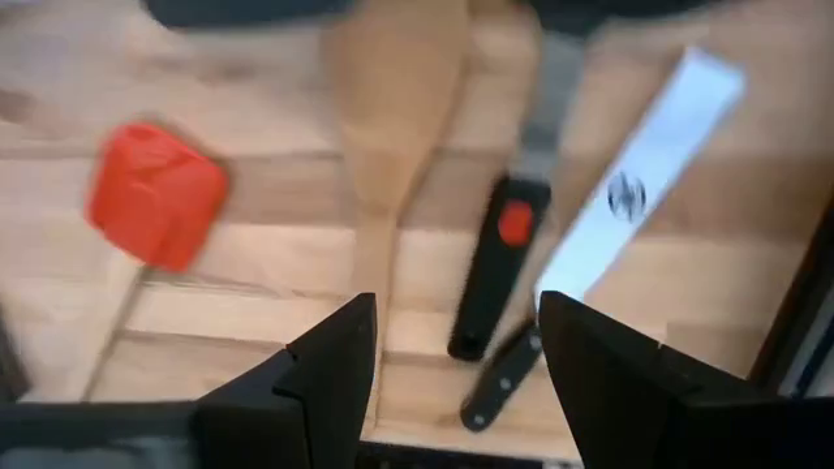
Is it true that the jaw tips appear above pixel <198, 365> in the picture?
Yep.
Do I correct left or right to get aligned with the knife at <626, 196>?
Right.
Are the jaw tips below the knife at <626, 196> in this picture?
Yep.
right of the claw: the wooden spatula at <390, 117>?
Nope.
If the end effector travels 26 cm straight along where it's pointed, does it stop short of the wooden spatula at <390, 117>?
Nope.
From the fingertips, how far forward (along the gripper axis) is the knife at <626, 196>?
0.100 m.
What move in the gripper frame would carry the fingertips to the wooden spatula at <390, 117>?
Left: 0.027 m, then up: 0.037 m, then forward: 0.109 m.
